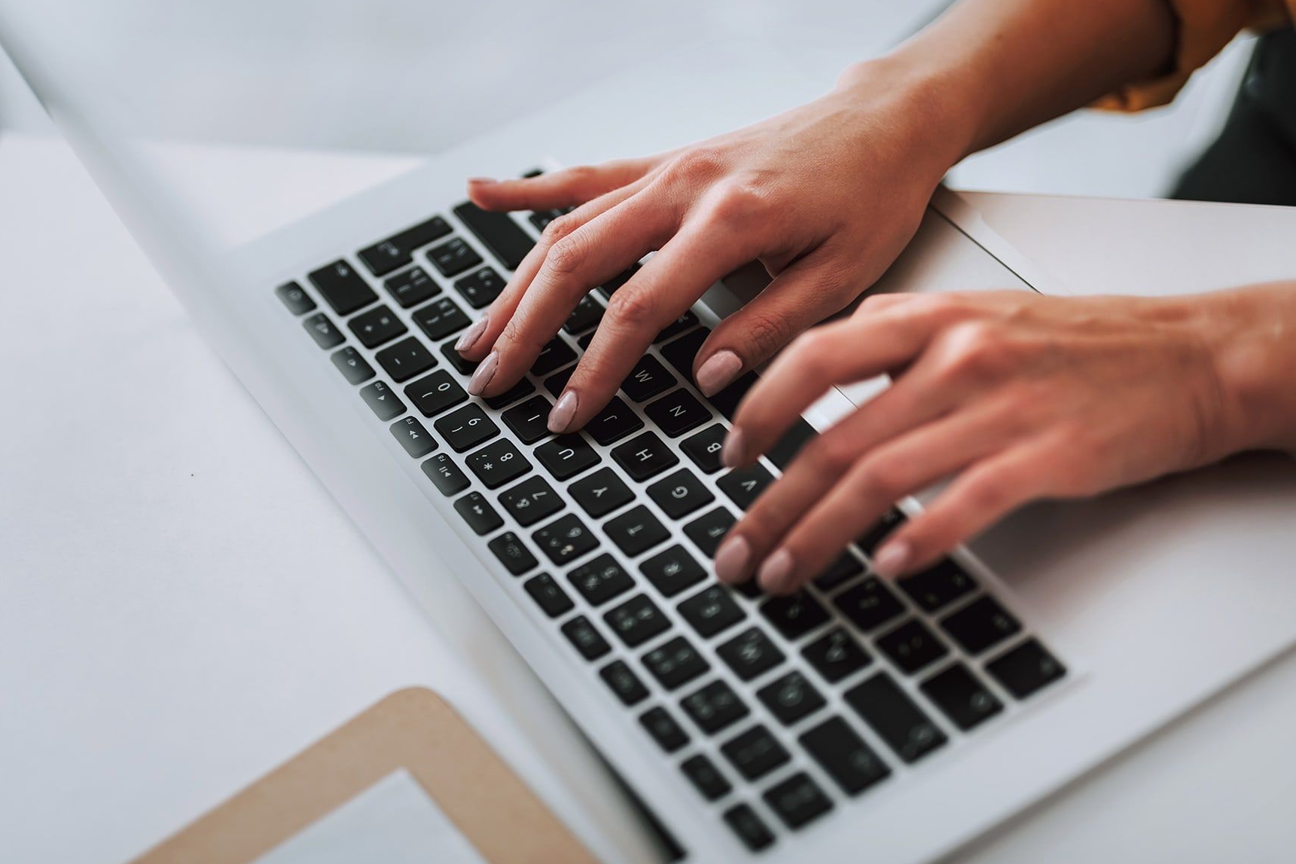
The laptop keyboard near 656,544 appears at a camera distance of 59.4 cm.
